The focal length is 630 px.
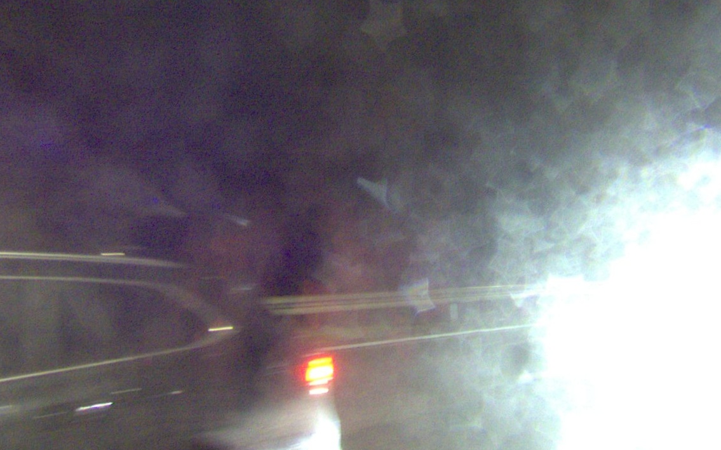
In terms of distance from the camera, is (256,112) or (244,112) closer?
(244,112)

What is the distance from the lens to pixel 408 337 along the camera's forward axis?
36.1 ft

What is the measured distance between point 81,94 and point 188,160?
419cm

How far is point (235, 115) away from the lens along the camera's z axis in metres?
18.2

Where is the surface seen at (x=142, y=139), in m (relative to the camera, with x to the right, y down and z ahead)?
(-4.47, -1.68, 12.85)

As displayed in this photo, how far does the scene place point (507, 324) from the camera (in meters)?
12.8

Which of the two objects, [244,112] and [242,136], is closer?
[244,112]

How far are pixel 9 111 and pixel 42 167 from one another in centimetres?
216

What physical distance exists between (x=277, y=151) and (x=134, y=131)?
941 cm

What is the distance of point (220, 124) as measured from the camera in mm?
20682

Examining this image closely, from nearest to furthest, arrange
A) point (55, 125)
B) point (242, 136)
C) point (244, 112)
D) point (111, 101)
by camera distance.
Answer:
point (111, 101), point (55, 125), point (244, 112), point (242, 136)

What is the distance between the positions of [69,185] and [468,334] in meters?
8.66

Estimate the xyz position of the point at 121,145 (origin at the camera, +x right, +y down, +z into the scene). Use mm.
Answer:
(-4983, -1593, 13004)

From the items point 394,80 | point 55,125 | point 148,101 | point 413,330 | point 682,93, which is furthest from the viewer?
point 682,93

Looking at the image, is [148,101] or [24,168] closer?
[24,168]

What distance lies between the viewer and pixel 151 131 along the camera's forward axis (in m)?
12.7

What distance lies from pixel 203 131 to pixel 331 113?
4291 millimetres

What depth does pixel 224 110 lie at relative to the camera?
67.0 feet

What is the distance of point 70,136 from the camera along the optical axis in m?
14.1

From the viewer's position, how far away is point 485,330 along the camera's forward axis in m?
12.4

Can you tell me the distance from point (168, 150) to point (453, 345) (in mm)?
7748

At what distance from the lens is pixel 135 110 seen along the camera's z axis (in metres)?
15.3

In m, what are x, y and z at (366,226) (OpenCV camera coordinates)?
(0.17, 0.07, 20.23)
